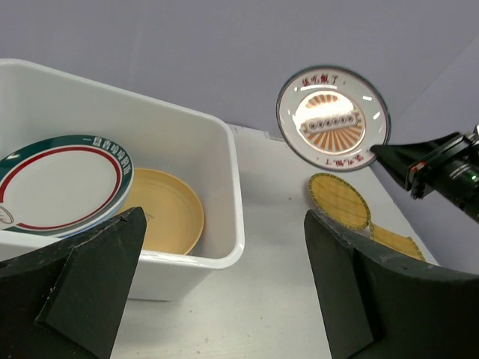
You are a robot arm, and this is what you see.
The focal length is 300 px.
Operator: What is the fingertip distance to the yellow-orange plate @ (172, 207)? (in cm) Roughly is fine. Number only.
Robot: 34
